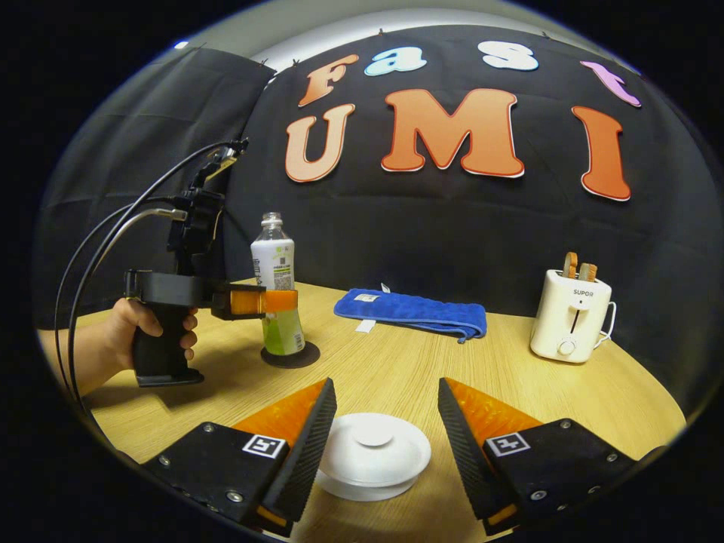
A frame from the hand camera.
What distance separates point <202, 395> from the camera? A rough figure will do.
That's 21 centimeters.
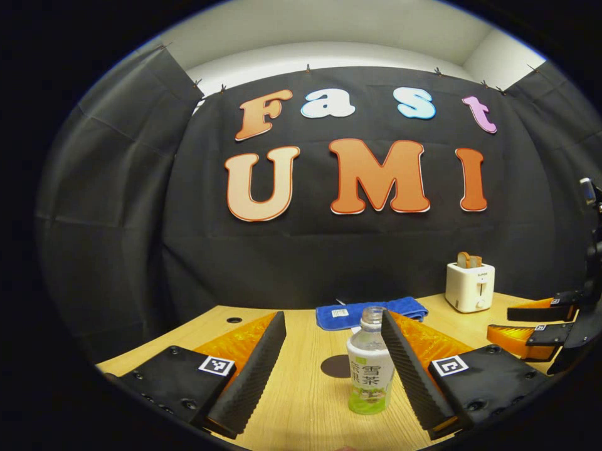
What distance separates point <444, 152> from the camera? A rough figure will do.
That's 60 centimeters.
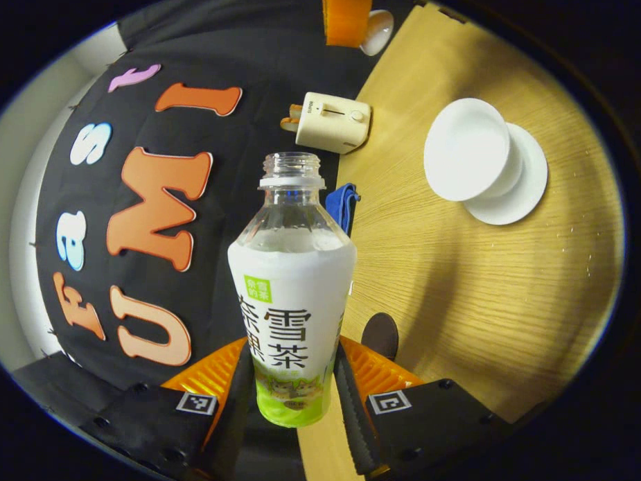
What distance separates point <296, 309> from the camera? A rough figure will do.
That's 8 centimeters.
